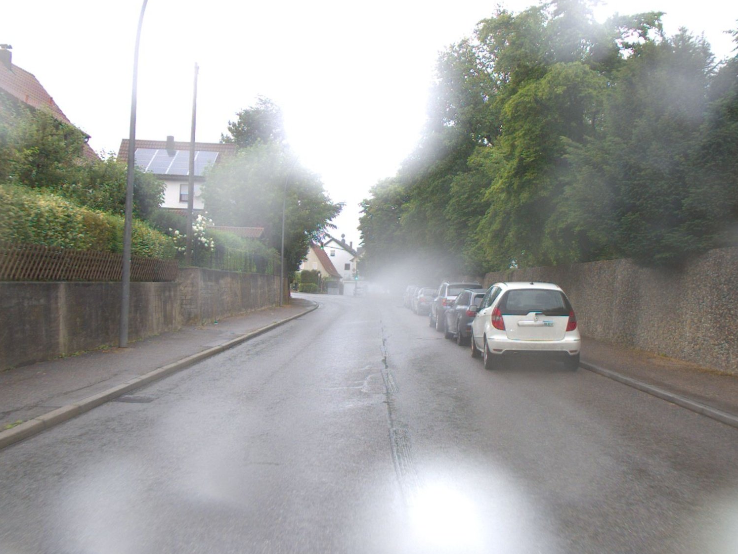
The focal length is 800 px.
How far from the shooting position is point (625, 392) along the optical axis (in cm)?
1148

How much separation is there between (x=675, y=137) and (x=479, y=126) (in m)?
38.3

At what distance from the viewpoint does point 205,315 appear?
26.4m

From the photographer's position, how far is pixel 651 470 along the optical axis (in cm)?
676

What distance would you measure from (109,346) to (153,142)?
46.2 meters

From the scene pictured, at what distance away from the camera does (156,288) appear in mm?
20615

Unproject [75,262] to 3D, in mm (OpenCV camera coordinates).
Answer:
(-5628, -267, 15435)

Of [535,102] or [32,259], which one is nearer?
[32,259]

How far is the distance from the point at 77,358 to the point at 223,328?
10194 millimetres

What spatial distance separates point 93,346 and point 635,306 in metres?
12.7

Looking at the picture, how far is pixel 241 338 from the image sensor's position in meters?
20.6

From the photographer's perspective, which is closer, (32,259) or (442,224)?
(32,259)

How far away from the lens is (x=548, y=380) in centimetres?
1333

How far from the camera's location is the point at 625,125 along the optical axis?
16.5 metres

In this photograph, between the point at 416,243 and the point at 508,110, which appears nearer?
the point at 508,110

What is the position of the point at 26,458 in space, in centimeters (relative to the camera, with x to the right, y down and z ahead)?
(-305, 154, 717)

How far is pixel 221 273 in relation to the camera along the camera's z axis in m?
29.5

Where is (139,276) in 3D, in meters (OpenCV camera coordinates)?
(-5.51, -0.02, 19.28)

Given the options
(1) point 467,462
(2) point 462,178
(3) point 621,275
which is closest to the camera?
(1) point 467,462

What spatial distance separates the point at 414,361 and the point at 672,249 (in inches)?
234

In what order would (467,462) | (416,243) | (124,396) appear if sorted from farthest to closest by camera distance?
(416,243) → (124,396) → (467,462)

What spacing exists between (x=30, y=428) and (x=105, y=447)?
1024 mm

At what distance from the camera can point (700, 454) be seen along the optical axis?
7.39 m
